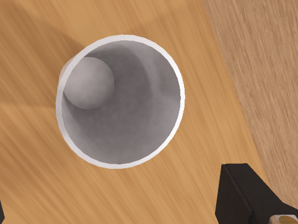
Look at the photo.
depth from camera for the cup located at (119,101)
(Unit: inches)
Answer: 9.3 inches.
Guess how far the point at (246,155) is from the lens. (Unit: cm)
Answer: 35.9 centimetres.
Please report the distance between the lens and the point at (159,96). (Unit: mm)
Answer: 186 millimetres.
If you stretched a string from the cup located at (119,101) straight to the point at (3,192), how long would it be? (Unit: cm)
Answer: 14.0 centimetres.
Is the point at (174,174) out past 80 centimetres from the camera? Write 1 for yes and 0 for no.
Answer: 0
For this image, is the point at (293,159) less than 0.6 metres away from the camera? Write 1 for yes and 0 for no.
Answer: 0
